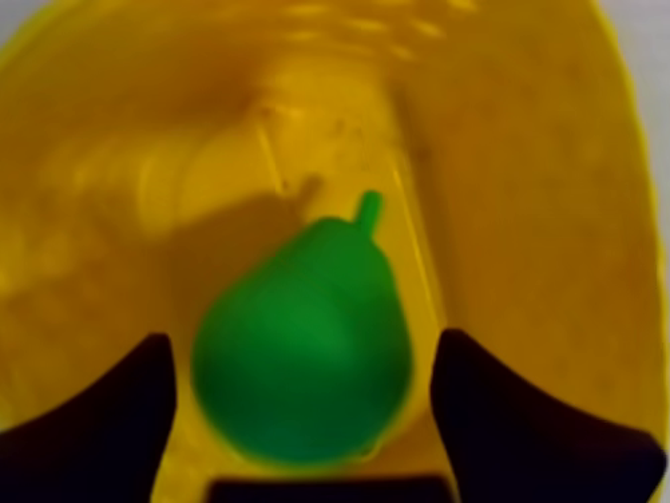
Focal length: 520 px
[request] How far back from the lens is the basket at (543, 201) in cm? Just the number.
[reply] 15.9
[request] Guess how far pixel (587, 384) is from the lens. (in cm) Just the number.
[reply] 15.9
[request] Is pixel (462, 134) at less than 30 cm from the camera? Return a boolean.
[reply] true
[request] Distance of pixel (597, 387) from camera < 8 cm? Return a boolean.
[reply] false
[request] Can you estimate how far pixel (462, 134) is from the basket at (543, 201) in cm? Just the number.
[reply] 4.0
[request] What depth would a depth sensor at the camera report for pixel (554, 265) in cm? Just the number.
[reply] 16.4
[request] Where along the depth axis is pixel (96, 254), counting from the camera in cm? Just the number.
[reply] 16.8
